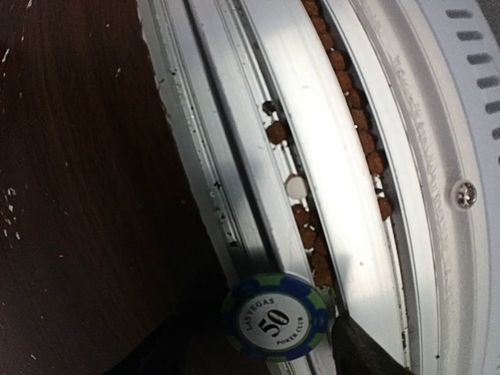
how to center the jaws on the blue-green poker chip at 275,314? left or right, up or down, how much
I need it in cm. 0.6 right and 0.8 up
